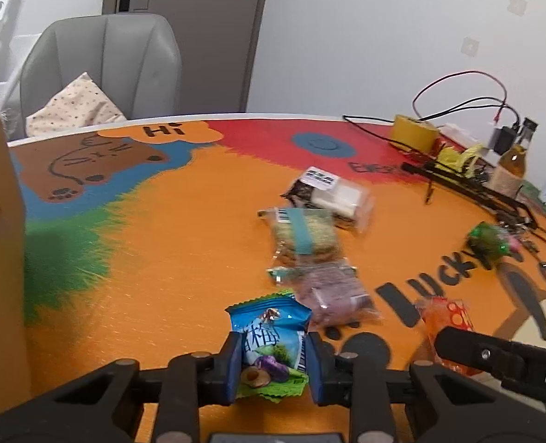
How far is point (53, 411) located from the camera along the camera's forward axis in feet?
0.186

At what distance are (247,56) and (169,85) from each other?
119.4 cm

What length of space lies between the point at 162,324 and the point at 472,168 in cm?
49.6

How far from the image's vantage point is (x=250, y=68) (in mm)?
1918

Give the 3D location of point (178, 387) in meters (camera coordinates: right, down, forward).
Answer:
(-0.024, 0.042, 0.078)

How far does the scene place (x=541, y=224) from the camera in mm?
442

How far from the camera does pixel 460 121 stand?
83.9 centimetres

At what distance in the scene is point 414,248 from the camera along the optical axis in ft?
0.985

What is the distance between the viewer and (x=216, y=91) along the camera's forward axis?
1931 millimetres

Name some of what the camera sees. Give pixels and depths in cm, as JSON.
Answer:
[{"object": "green packet", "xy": [487, 240], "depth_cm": 29.8}, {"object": "blue plum-candy packet", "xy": [268, 342], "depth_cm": 14.0}, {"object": "purple packet", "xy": [332, 301], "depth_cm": 19.5}, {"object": "orange worktop", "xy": [168, 245], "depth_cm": 24.6}, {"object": "white-and-dark bar pack", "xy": [334, 194], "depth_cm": 29.4}, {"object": "teal-banded biscuit pack", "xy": [307, 236], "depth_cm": 24.6}]

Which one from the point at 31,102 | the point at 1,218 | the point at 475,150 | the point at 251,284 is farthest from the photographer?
the point at 31,102

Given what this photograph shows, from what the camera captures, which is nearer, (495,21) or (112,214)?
(112,214)

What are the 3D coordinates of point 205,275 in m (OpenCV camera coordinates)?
(-0.046, 0.036, 0.227)

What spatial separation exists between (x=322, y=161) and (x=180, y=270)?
10.18 inches

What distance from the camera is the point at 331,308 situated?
19.2 centimetres

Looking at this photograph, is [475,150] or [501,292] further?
[475,150]

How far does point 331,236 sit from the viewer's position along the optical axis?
254mm

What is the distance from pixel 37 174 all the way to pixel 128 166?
10.5 centimetres
